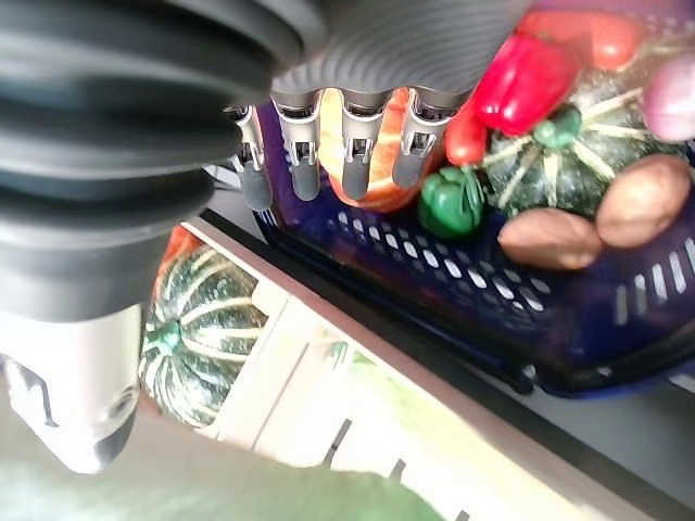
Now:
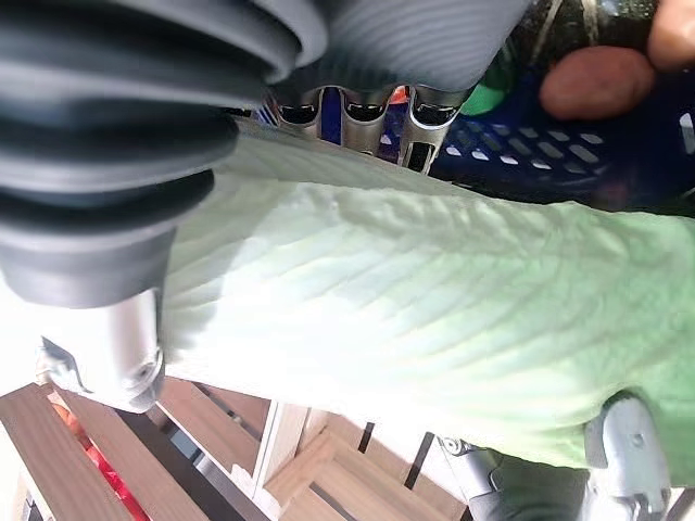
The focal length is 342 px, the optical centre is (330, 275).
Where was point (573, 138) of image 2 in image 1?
[525, 281]
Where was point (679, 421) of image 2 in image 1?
out of view
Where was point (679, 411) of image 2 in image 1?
out of view
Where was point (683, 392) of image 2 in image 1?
out of view
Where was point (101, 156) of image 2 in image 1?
on the gripper
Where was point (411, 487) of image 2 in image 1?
out of view
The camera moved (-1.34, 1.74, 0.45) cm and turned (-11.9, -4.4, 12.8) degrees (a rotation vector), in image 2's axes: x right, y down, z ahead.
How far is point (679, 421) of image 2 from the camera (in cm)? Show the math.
In image 1: out of view, so can't triangulate
Depth by eye: about 10.8 cm
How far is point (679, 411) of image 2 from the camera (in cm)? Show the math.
In image 1: out of view, so can't triangulate
Depth by eye: about 10.8 cm
